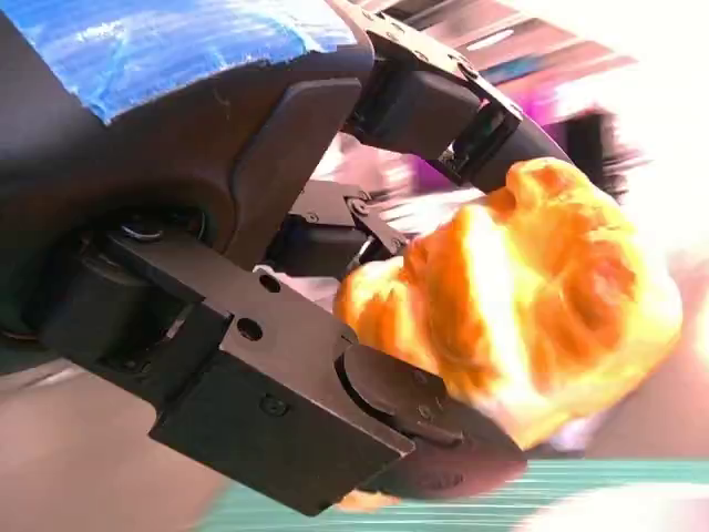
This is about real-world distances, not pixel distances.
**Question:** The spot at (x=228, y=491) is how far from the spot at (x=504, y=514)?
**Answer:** Taking depth into account, the spot at (x=504, y=514) and the spot at (x=228, y=491) are 23.5 cm apart.

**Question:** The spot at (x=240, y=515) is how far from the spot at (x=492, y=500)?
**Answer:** Taking depth into account, the spot at (x=492, y=500) and the spot at (x=240, y=515) are 20.2 cm apart.

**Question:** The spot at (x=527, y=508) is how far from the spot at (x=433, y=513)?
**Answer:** Taking depth into account, the spot at (x=433, y=513) and the spot at (x=527, y=508) are 7.0 cm apart.

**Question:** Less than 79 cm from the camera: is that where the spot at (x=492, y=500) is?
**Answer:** yes

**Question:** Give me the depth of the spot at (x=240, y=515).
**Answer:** Looking through the camera, the spot at (x=240, y=515) is about 35.3 cm away.

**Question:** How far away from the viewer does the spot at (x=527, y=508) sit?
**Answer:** The distance from the camera to the spot at (x=527, y=508) is 32.3 cm.

